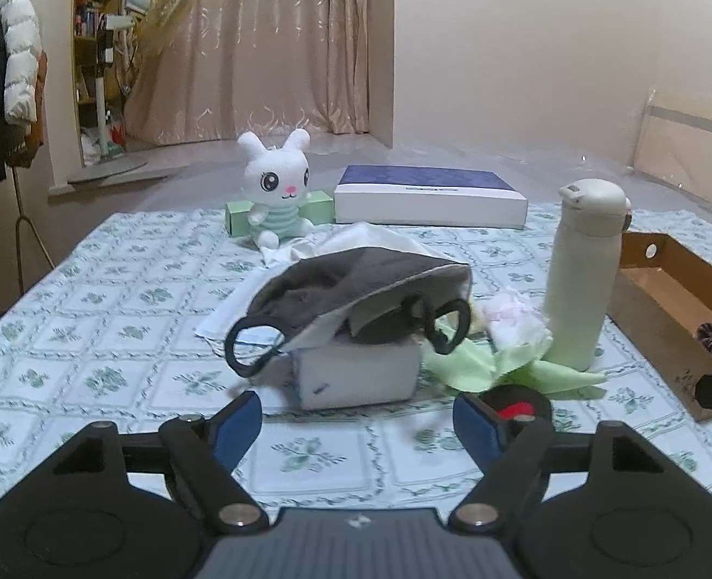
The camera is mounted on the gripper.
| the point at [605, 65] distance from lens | 1.32 m |
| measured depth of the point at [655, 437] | 0.26 m |
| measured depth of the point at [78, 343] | 0.38 m |
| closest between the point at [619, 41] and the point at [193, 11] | the point at [619, 41] |
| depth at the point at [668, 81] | 1.23 m |
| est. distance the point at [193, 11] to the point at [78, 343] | 2.11 m |
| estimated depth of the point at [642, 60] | 1.28 m |
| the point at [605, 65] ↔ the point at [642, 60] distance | 0.24 m |
